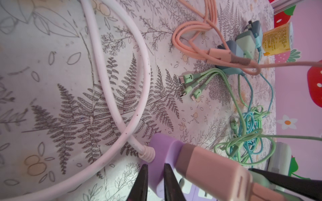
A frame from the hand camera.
For the fingers to line up with the pink charger at (209, 167), the hand should shift 0.041 m to the right.
Only counting the approach direction, the purple power strip at (159, 147) is forward of the fingertip plane by 0.017 m.
Viewed through the wrist-mounted camera, the purple power strip at (159, 147) is displaced vertically from the gripper's boresight by 0.006 m up.
In the tool frame, the up-or-down offset from the tool line to the pink charger at (209, 167) is 0.010 m up.
The distance between the lens and the pink charger at (209, 167) is 0.086 m.
